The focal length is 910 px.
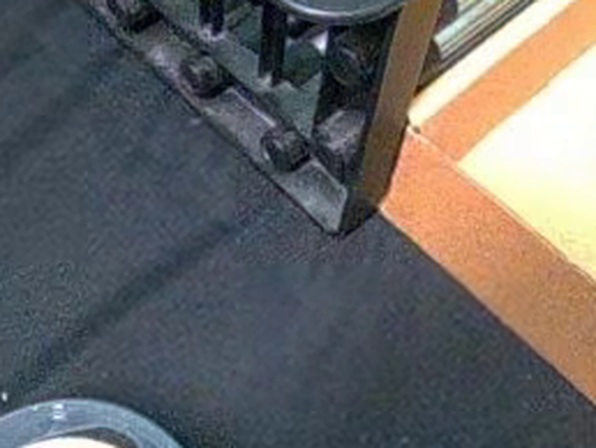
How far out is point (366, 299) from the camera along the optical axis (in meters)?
0.22

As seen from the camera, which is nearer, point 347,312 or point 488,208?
point 488,208

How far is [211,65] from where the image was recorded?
0.784ft

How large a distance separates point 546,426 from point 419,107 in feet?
0.25

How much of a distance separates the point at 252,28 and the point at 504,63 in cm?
6.8

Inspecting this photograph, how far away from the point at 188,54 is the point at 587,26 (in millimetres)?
108

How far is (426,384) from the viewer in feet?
0.69

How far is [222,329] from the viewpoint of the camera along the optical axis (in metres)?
0.22

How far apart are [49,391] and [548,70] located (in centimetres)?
15.4

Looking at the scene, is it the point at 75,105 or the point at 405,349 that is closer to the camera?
the point at 405,349

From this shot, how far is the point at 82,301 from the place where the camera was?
0.712ft

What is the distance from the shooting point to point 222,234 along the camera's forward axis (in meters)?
0.23

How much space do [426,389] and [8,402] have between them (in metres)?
0.10

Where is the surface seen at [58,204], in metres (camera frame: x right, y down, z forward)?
(-0.062, -0.005, 0.231)

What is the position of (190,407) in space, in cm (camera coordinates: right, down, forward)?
(-2.5, 4.2, 20.5)

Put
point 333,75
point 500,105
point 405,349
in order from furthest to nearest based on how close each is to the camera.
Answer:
1. point 500,105
2. point 405,349
3. point 333,75

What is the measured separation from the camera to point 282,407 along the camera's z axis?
20.6 cm

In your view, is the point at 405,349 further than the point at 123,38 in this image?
No

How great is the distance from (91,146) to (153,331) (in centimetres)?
5.7

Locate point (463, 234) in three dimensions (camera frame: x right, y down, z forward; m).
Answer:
(0.038, 0.002, 0.212)

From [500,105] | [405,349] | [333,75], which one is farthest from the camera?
[500,105]

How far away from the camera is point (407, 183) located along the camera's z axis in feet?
0.71

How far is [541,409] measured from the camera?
210mm
